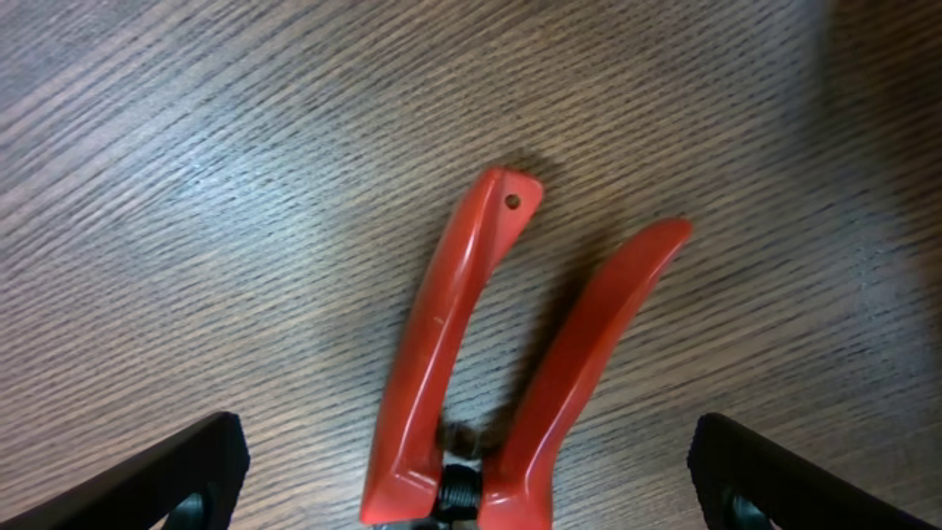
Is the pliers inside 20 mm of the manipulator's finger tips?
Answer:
No.
